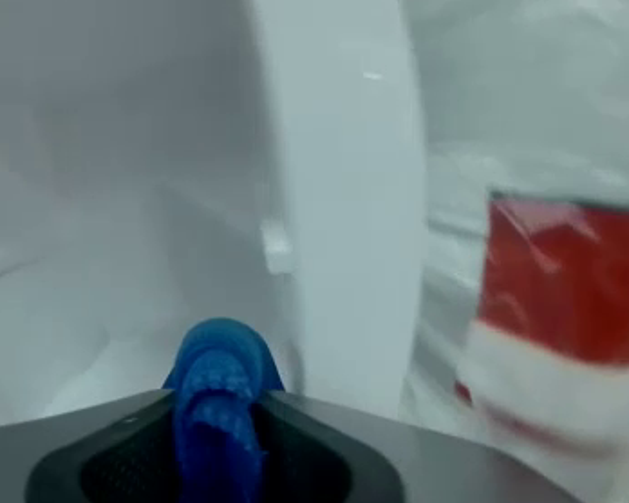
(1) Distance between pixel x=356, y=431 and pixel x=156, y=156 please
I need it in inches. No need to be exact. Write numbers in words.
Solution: nine inches
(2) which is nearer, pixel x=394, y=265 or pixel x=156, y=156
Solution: pixel x=394, y=265
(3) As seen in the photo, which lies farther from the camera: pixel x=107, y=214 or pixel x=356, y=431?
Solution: pixel x=107, y=214
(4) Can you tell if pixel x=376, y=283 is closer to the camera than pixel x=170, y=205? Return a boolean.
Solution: true
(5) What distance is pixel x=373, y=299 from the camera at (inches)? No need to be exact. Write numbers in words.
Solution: three inches
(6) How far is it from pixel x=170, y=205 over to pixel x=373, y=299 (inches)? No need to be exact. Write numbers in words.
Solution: eight inches
